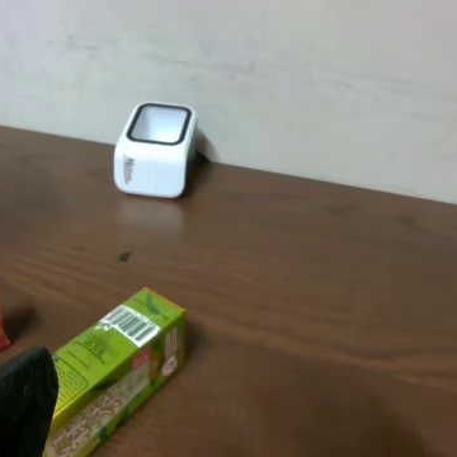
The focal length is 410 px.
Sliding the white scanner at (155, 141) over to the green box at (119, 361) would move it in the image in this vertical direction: down.
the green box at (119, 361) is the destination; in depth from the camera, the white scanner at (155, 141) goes closer
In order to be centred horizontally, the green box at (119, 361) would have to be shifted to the right.
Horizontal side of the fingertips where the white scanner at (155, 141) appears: left
